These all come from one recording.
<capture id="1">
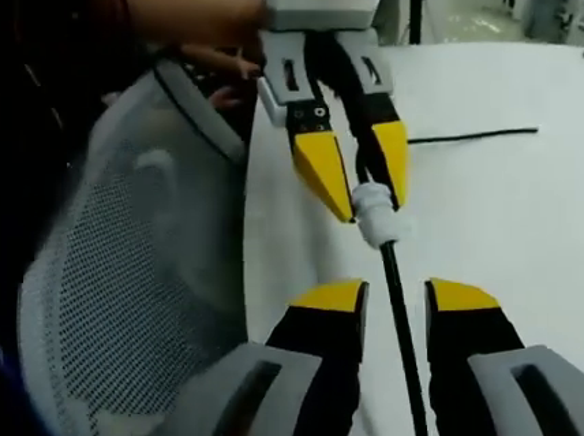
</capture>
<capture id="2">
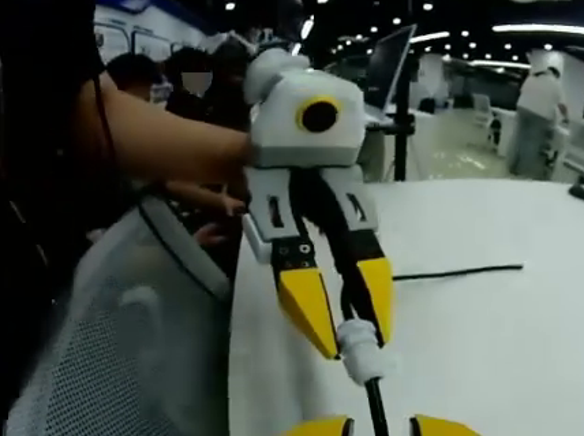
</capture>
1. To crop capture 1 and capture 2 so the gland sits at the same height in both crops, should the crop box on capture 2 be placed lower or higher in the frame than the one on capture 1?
lower
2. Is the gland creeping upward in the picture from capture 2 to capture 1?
yes
